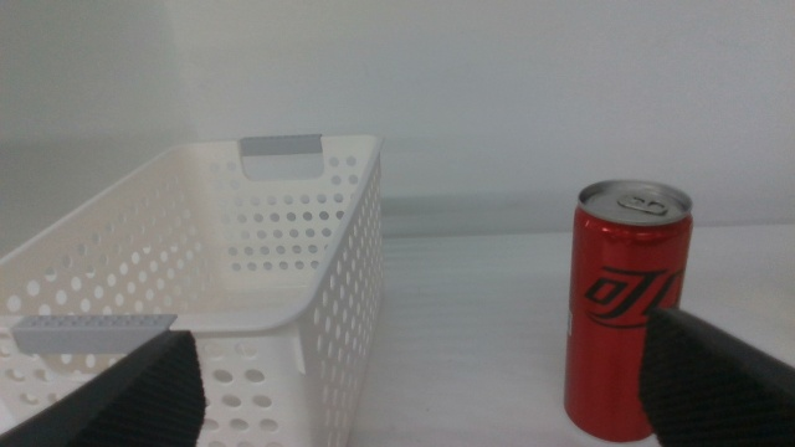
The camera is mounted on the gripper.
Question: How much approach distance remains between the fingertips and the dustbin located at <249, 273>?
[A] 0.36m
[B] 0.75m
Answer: [A] 0.36m

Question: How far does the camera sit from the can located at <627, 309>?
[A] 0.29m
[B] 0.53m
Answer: [A] 0.29m

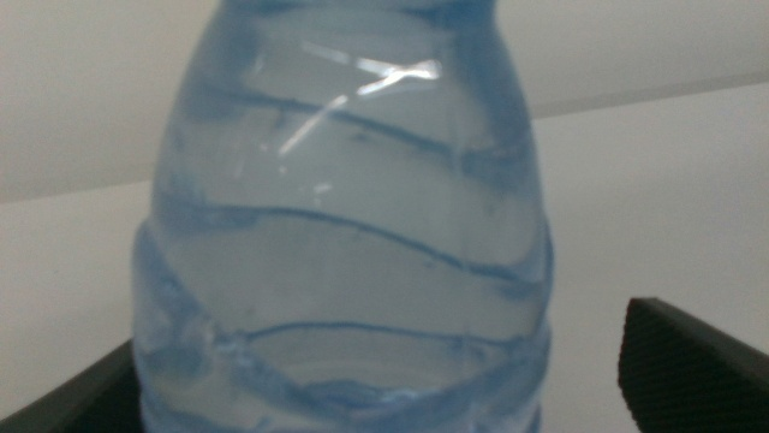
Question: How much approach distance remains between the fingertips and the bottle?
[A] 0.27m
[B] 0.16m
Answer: [B] 0.16m

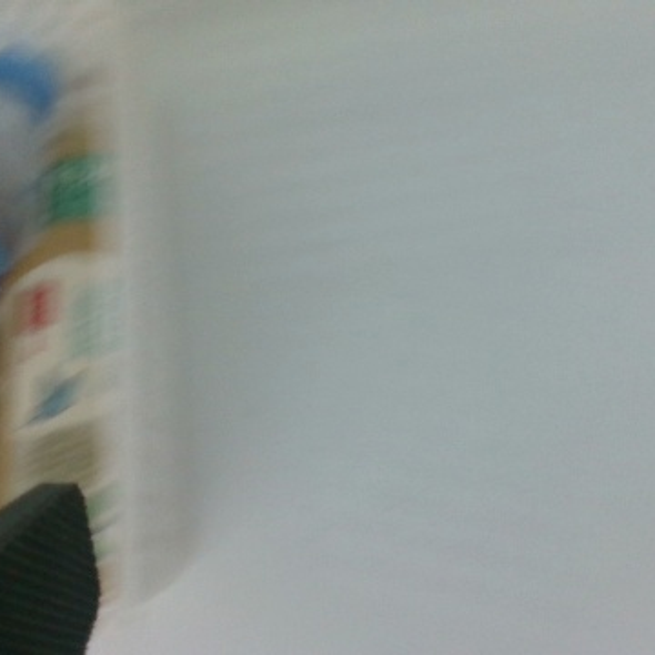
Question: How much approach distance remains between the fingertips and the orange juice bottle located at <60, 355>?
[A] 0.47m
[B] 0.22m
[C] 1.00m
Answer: [B] 0.22m

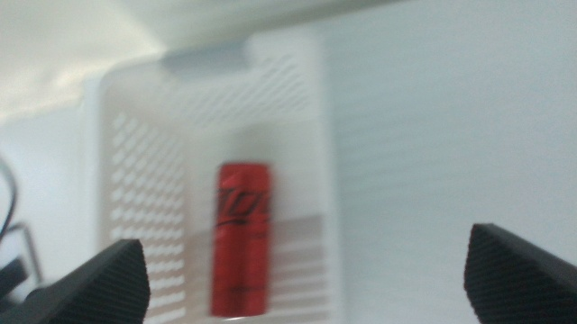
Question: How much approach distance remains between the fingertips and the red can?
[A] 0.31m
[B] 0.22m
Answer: [B] 0.22m

